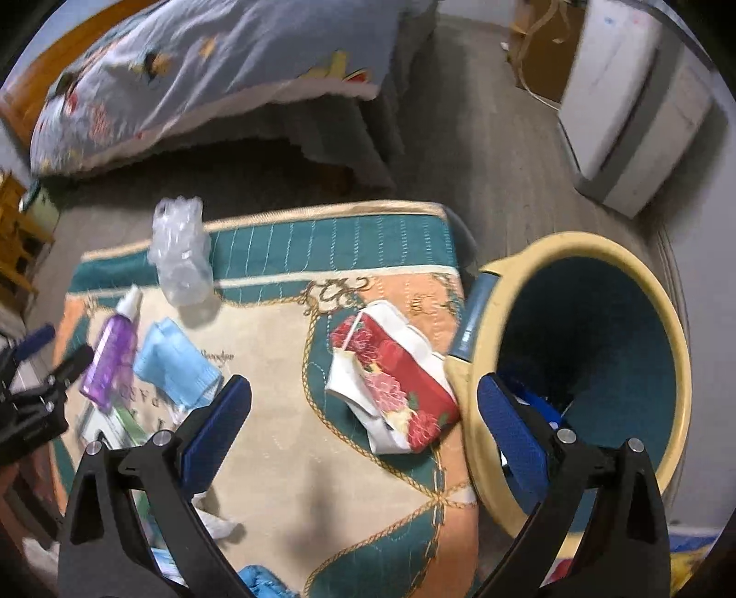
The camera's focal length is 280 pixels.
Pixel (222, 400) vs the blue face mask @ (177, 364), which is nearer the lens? Pixel (222, 400).
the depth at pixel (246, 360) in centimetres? It's about 19.7 cm away.
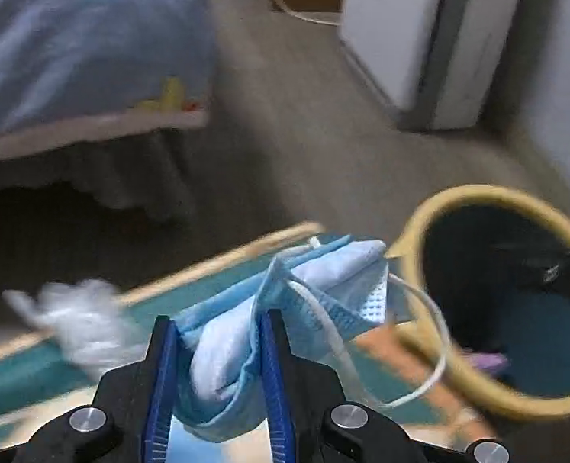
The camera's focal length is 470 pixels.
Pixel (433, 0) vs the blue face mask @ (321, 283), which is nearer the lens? The blue face mask @ (321, 283).
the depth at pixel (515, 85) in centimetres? It's about 95.7 cm away.
